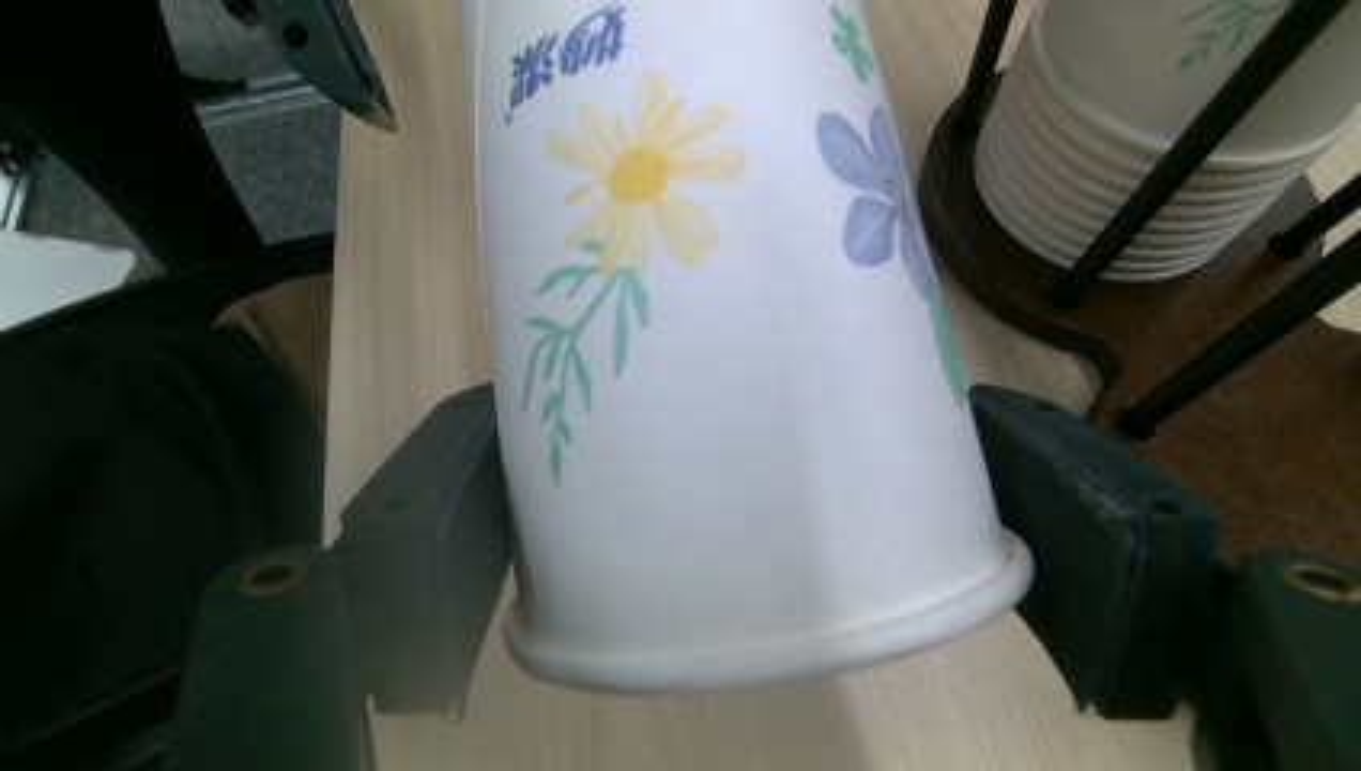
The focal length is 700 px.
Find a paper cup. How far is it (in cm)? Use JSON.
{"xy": [723, 322], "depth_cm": 5.6}
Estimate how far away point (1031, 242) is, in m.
0.189
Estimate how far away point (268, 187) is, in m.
1.063
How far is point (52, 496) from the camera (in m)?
0.219
